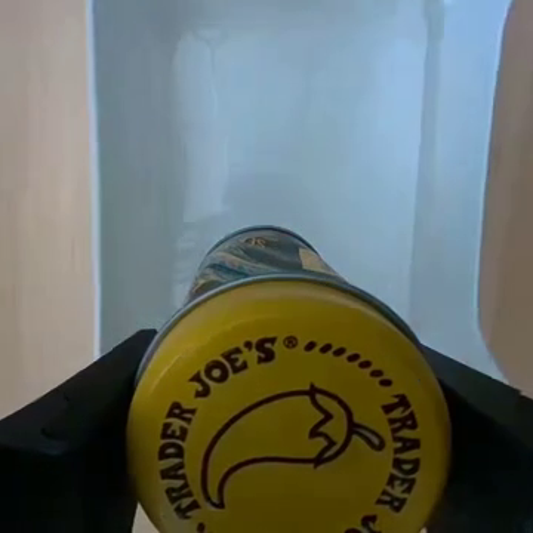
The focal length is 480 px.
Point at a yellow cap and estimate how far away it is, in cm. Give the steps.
Pixel: (290, 427)
Opposite edges: (131, 406), (446, 406)
Span in pixels = 446 - 131 = 315 px
Real span ~ 4.5 cm
Depth = focal length * real span / span in pixels = 480 * 4.5 / 315 = 6.9 cm
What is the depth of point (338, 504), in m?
0.07
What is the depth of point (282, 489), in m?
0.07
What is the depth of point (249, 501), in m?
0.07
